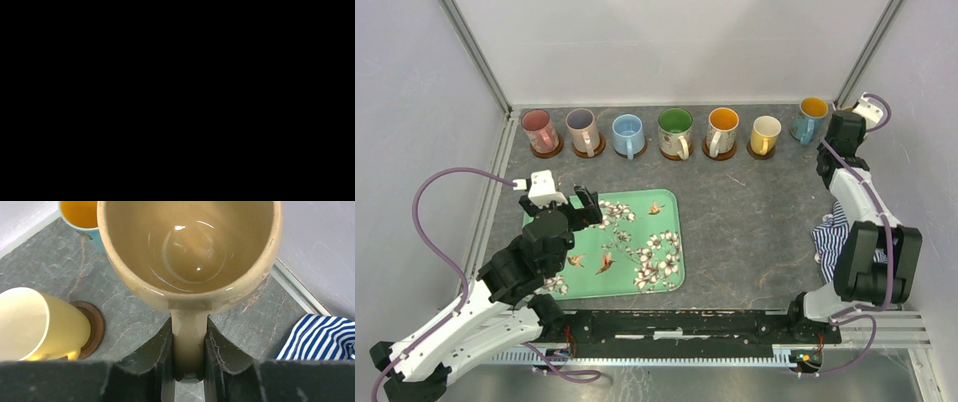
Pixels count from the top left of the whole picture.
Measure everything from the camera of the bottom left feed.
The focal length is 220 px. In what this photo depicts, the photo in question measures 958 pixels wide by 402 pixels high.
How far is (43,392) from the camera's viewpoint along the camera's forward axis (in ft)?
0.11

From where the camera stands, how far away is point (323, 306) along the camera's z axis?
327 mm

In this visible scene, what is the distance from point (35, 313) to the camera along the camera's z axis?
27.3 cm

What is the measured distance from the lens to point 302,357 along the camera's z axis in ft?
0.92

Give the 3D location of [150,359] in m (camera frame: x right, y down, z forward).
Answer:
(-0.009, 0.021, 0.079)

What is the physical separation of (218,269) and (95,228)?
15.5 cm

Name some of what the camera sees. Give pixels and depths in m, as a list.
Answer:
- tan cup (191,233): 0.158 m

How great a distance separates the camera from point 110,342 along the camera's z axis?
0.34m

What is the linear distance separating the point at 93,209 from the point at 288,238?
0.911 feet

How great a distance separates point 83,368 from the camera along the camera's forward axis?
0.115ft

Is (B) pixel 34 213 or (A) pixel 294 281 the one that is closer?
(A) pixel 294 281

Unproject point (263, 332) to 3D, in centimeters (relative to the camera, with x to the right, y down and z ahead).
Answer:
(12.1, 4.3, 30.5)

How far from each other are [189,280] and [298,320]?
21.9 cm

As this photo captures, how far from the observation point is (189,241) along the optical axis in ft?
0.52

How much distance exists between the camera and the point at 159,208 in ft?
0.46

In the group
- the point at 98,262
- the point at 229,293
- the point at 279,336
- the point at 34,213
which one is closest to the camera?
the point at 229,293

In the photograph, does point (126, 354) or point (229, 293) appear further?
point (126, 354)

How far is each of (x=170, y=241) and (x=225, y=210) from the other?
43 millimetres
